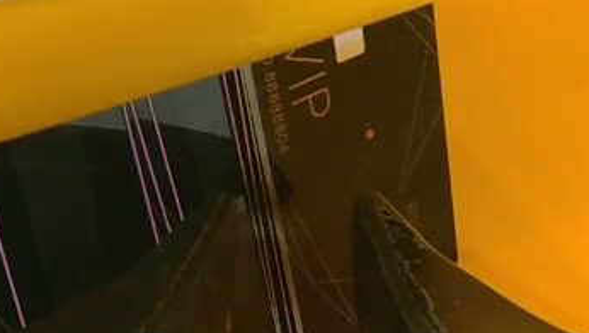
What distance is point <424, 252> from the camera at?
0.106 m.
What distance is point <571, 313> from the camera at?
0.165 m.
What distance is point <307, 104> from the camera at?
0.156 m.
What distance is point <251, 126> from the camera at?
0.150 m.
What distance is point <290, 286> from the camera at?
0.168 m.
What distance is point <457, 308> from the camera at?
0.086 m.
How much distance separates the camera from point <325, 308>?
0.177 m.
Point <290, 286> to point <251, 126>, how far?
0.040 m.
